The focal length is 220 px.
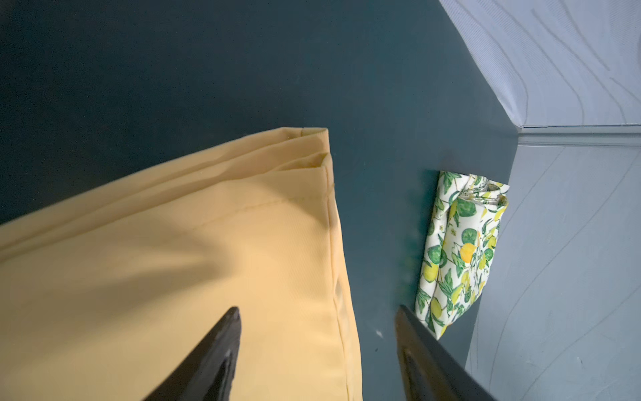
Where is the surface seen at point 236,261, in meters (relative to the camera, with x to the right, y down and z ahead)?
(-0.040, 0.032, 0.113)

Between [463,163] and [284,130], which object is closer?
[284,130]

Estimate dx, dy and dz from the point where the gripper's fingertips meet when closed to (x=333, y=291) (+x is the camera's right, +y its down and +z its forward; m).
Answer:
(0.012, 0.011, 0.058)

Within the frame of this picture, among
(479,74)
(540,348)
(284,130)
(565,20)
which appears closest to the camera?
(284,130)

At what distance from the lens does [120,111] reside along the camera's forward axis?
0.257ft

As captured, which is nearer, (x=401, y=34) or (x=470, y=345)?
(x=401, y=34)

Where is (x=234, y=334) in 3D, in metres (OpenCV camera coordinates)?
(-0.032, 0.051, 0.087)

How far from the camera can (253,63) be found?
0.104 meters

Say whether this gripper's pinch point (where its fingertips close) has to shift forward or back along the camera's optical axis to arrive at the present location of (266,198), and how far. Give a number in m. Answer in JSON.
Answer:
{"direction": "forward", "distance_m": 0.022}

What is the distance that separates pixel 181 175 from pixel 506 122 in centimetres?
46.9

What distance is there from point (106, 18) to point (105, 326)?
0.333 ft

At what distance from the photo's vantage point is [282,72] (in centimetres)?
11.3

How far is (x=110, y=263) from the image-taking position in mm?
83

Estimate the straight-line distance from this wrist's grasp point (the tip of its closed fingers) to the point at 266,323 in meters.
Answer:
0.050

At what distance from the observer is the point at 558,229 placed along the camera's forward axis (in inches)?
16.54

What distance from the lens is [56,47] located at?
67 millimetres

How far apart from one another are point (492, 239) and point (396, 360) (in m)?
0.225

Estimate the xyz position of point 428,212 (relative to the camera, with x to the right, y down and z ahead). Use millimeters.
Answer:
(120, 19, 240)

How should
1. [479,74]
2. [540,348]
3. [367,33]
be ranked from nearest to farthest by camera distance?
[367,33] → [479,74] → [540,348]

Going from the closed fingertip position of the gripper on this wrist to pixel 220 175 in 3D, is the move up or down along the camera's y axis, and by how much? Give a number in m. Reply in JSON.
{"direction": "up", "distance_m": 0.058}

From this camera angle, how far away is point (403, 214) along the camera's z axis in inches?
8.28

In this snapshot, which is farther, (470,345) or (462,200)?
(470,345)

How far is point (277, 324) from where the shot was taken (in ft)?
0.445

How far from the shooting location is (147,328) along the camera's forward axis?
9.3cm

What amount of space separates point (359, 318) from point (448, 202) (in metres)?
0.139

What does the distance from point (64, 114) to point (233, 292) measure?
3.58 inches

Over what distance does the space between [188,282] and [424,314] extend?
249 mm
